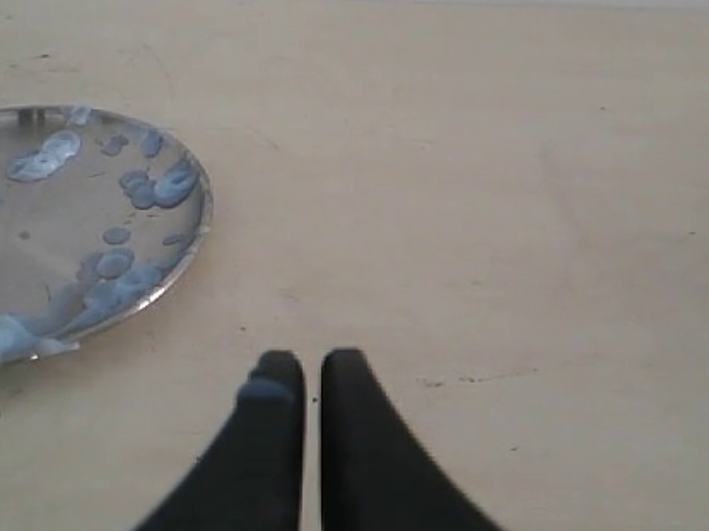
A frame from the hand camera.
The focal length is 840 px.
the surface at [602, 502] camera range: 31.8 cm
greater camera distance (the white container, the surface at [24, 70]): No white container in view
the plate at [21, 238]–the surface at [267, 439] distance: 36.0 cm
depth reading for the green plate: Not in this picture
